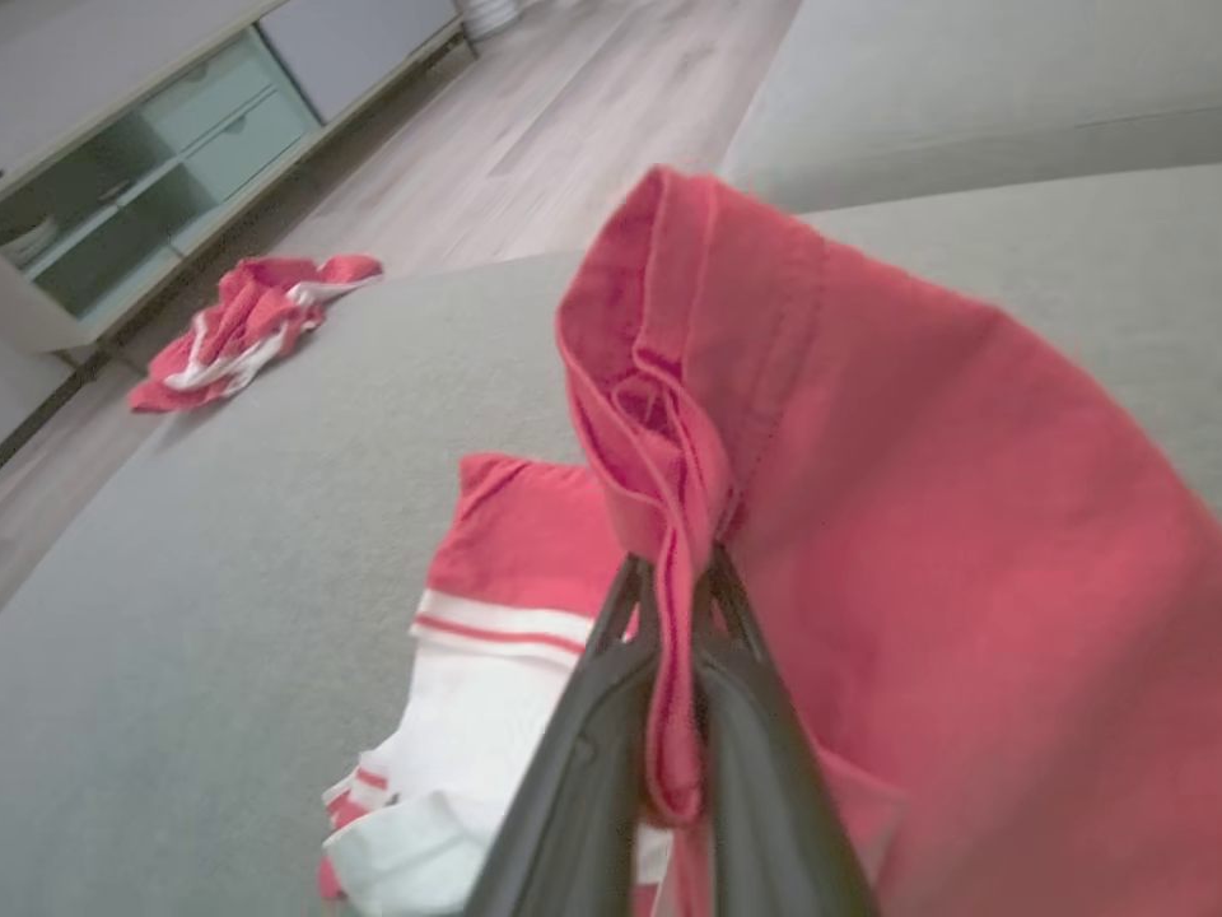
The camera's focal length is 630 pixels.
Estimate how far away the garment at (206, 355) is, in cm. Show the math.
True size: about 19.1 cm
Endpoints: (140, 411), (315, 265)
Apparent size = sqrt((315 - 140)^2 + (411 - 265)^2) = 228 px
Distance = focal length * true size / apparent size = 630 * 19.1 / 228 = 52.8 cm
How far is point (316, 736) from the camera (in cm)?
24.9
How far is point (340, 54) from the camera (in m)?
2.062
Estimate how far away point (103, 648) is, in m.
0.343
